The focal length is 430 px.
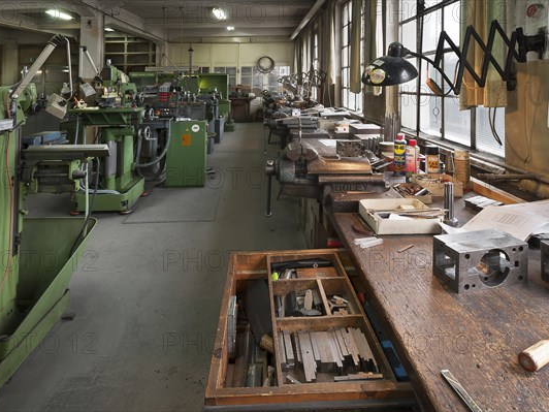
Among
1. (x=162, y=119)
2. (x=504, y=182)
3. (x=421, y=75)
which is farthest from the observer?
(x=162, y=119)

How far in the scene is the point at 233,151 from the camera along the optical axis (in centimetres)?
778

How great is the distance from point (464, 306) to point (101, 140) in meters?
3.86

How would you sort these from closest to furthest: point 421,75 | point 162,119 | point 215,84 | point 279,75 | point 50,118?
point 421,75 < point 162,119 < point 50,118 < point 215,84 < point 279,75

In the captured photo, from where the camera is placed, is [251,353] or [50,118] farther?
[50,118]

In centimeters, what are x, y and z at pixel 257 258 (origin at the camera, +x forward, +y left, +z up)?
(151, 6, -19)

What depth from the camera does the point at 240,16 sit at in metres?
10.8

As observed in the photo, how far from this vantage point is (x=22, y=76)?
1.82 m

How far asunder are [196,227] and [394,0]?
3.20 metres

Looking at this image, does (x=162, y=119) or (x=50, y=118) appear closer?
(x=162, y=119)

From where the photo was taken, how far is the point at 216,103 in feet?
24.5

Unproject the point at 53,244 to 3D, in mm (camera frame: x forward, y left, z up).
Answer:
(2261, 1180, -203)

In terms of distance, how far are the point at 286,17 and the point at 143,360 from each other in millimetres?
10981

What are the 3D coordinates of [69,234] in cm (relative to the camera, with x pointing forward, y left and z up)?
(227, 109, -15)

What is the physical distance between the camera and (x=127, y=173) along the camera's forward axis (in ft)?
14.5

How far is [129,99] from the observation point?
458 centimetres

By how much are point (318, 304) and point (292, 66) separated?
45.1 ft

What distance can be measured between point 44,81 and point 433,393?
12678mm

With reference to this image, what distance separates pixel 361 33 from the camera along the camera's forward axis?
579 cm

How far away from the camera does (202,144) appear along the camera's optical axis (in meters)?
4.89

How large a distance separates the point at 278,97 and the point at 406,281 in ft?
26.9

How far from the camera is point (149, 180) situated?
530cm

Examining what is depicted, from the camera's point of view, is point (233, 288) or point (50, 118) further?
point (50, 118)
